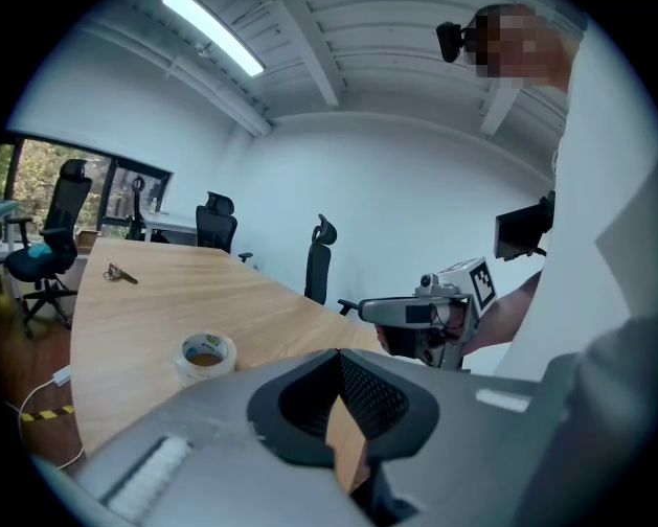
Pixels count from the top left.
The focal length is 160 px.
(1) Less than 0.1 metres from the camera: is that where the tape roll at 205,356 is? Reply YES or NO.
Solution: NO.
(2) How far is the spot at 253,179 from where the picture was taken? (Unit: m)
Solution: 1.95
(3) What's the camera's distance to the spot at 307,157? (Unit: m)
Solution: 1.67
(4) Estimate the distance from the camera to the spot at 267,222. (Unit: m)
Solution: 1.82
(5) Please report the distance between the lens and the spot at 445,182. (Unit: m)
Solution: 1.16
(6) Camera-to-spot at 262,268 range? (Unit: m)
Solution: 1.83
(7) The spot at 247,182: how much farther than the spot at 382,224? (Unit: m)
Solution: 0.63
